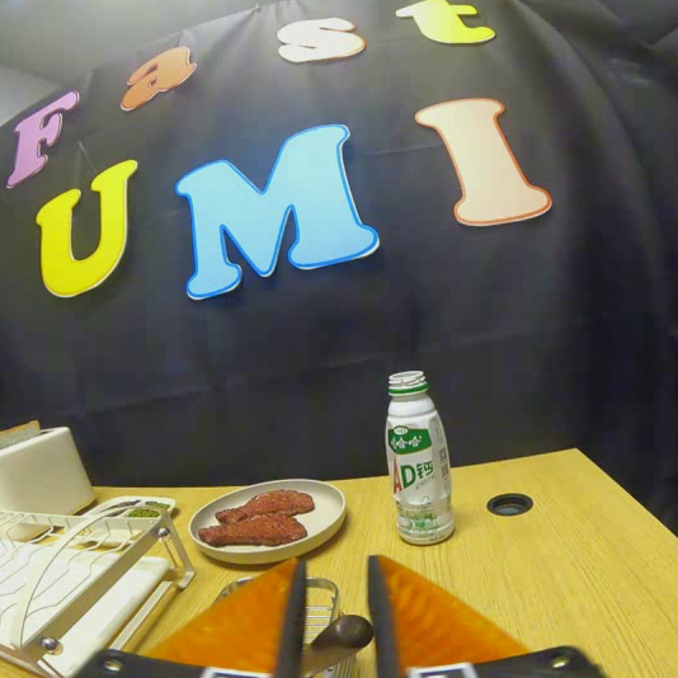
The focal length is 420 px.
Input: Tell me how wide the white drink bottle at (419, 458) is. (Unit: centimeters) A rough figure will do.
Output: 6cm.
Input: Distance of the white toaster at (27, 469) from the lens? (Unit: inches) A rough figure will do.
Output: 20in.
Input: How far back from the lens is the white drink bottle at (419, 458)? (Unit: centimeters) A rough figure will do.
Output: 39cm.
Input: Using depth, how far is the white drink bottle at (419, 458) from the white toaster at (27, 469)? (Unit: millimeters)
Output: 591mm.
